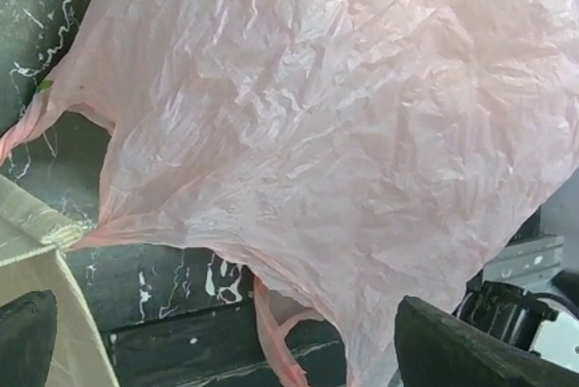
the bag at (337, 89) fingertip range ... 0.20m
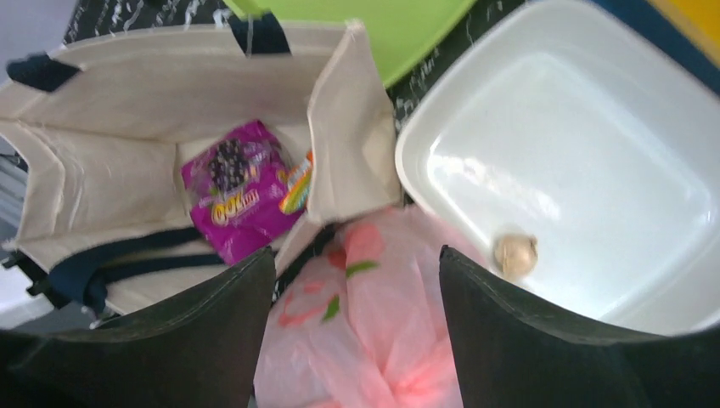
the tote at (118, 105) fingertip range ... 0.36m
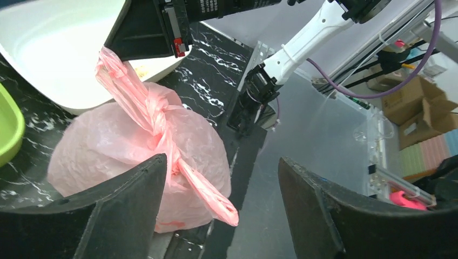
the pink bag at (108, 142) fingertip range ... 0.19m
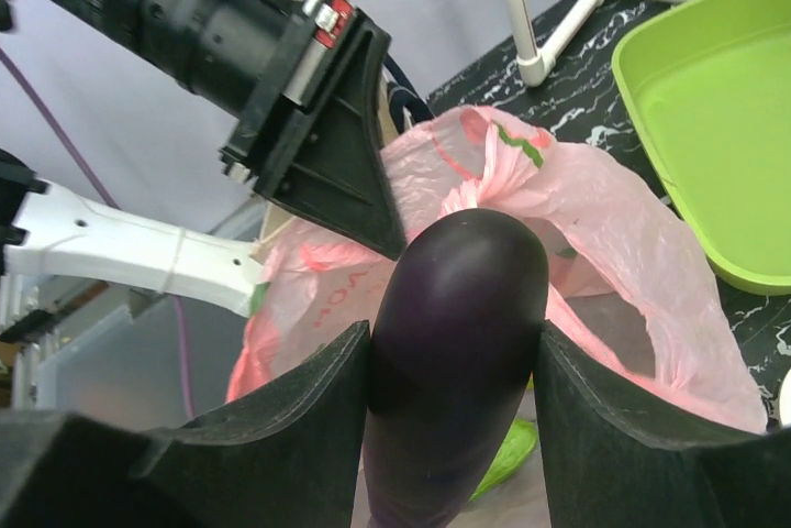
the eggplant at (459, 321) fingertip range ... 0.03m
